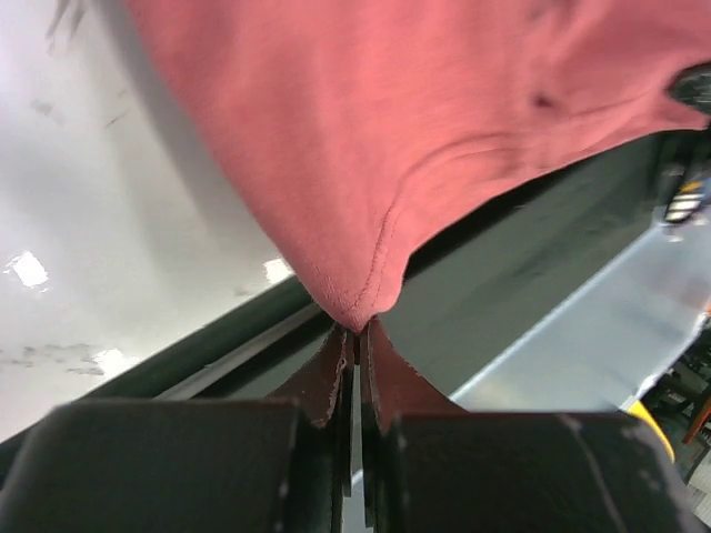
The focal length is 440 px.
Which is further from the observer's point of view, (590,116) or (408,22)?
(590,116)

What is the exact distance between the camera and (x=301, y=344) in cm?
19.0

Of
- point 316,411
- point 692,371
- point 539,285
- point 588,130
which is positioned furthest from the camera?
point 692,371

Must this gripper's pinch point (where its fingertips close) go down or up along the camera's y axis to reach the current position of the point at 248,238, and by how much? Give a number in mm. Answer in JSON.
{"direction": "up", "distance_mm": 29}

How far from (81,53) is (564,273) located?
12.34 inches

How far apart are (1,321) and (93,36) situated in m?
0.078

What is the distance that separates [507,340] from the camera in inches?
12.32

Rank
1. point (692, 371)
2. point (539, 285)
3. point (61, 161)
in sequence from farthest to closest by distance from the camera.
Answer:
point (692, 371), point (539, 285), point (61, 161)

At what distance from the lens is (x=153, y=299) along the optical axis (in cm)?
13.9

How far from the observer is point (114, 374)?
0.143 metres

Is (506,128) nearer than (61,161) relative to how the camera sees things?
No

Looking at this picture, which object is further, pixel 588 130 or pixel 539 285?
pixel 539 285

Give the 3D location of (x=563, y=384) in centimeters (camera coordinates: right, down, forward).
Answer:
(20.9, 12.0, 44.7)

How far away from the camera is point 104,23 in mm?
101

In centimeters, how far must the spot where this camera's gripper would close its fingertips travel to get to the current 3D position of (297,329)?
4.4

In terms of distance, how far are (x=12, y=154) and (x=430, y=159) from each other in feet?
0.447

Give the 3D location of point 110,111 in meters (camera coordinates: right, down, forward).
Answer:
(-0.064, -0.040, 0.109)

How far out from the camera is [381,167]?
16.5 centimetres

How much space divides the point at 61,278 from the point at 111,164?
35 mm

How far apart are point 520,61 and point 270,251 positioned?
12.7 centimetres

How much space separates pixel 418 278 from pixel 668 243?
0.376 m

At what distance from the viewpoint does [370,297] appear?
14.1 cm

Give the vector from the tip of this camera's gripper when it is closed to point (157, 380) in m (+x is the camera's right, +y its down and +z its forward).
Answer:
(-0.071, 0.021, 0.005)

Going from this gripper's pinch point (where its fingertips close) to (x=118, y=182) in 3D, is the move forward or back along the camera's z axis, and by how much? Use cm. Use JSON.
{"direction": "back", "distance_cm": 3.2}

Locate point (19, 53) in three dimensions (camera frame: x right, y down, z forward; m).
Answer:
(-0.075, -0.047, 0.094)

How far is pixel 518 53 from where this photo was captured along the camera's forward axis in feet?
0.572

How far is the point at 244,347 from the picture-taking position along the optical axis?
0.564ft
